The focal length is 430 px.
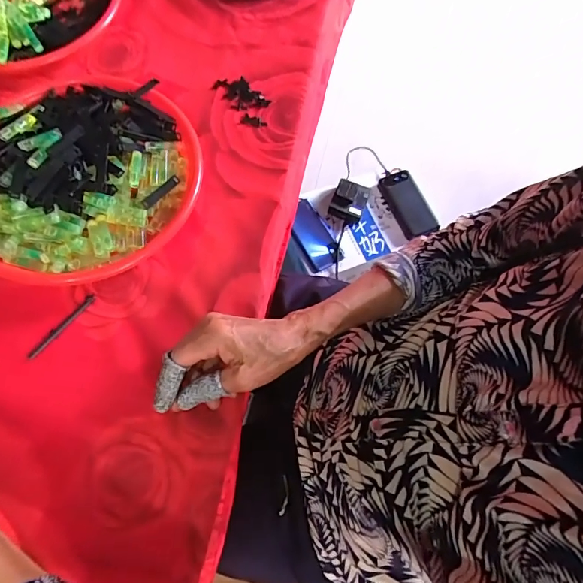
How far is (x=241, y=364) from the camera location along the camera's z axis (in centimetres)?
35.3

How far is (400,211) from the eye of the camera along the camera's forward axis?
95.6cm

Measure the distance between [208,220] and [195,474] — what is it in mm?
248

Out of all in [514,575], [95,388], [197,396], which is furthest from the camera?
[95,388]

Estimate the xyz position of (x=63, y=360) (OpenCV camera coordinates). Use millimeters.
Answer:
(-216, 65, 404)

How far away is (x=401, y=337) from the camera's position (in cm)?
39.2

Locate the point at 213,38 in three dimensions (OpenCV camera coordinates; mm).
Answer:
(-101, -329, 556)

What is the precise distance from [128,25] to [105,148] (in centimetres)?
23.4

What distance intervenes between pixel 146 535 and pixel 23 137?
0.397m

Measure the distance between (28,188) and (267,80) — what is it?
30.4 cm

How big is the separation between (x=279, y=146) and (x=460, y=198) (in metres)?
1.160

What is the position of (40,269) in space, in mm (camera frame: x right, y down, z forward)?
(-239, -21, 407)

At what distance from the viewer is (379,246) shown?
3.028ft

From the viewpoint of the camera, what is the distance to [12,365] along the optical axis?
0.400 meters

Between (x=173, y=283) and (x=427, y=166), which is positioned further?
(x=427, y=166)

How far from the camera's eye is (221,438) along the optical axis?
0.388 m

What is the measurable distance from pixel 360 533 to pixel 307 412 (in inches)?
4.76

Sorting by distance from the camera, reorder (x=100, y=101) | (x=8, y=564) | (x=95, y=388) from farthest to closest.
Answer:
1. (x=100, y=101)
2. (x=95, y=388)
3. (x=8, y=564)

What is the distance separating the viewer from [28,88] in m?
0.513

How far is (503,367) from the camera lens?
0.289 meters

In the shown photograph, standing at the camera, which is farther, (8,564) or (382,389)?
(382,389)

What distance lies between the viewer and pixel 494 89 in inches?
64.56

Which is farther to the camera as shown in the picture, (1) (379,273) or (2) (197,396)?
(1) (379,273)
